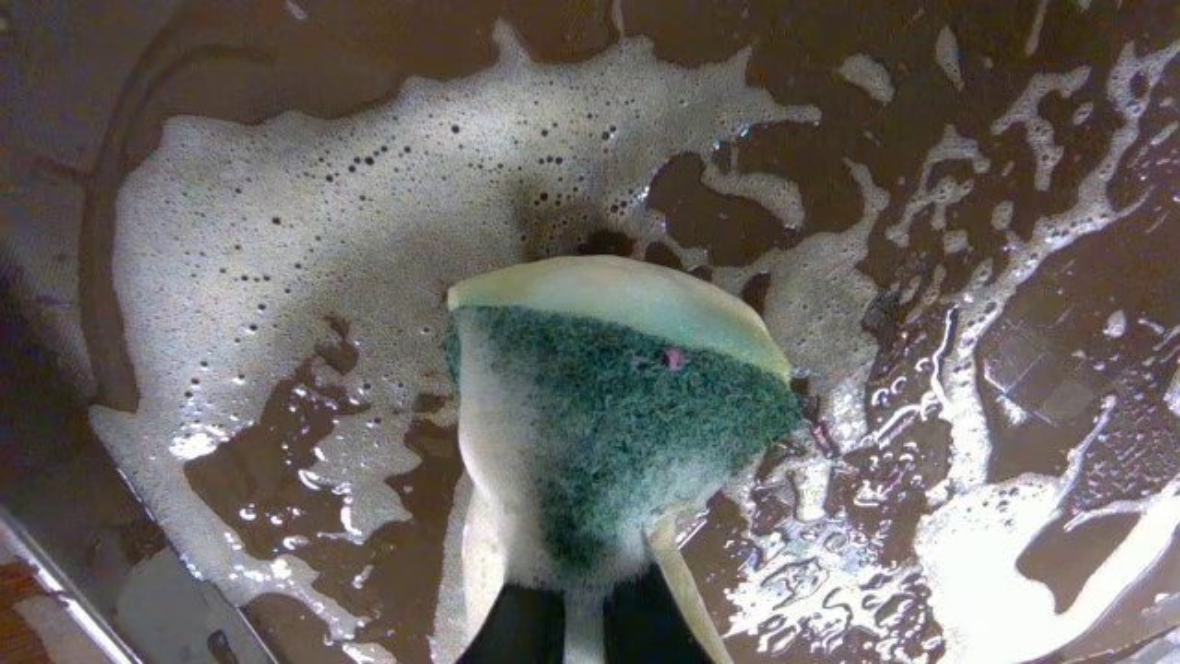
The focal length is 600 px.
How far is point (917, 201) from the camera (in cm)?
11.5
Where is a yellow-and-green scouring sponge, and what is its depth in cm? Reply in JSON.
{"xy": [618, 425], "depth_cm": 8.0}
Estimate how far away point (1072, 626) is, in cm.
19.7
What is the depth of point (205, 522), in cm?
11.9
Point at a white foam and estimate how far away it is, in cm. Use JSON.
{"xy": [316, 240], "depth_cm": 9.9}
